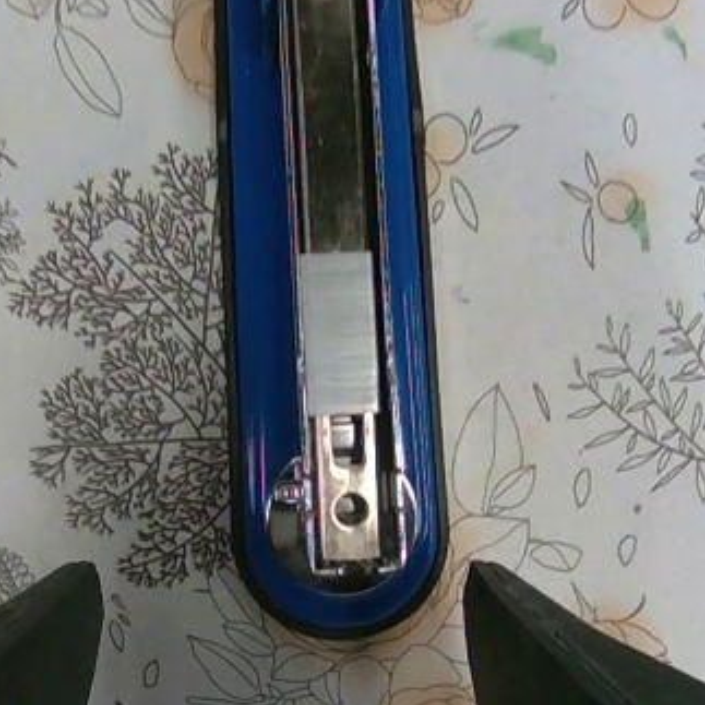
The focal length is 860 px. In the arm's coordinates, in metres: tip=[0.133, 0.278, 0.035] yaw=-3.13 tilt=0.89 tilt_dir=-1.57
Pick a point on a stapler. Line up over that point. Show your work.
Stapler: at (339, 511)
Where the gripper would land: (280, 578)
Error right in the image ≈ 0.010 m
Error up in the image ≈ 0.012 m
Image right, in the arm's axes = (cos(yaw), sin(yaw)) = (cos(-3.13), sin(-3.13)) = (-1.000, -0.012)
Image up, in the arm's axes = (-sin(yaw), cos(yaw)) = (0.012, -1.000)
Move = error right * image right + error up * image up = 0.010 * (-1.000, -0.012) + 0.012 * (0.012, -1.000) = (-0.010, -0.012) m
Target = tip + move = (0.133, 0.278) + (-0.010, -0.012) = (0.123, 0.266) m
Distance to move = sqrt((-0.010)^2 + (-0.012)^2) = 0.016 m
Lined up to begin with (within 0.02 m)? 0.016 < 0.02, so yes
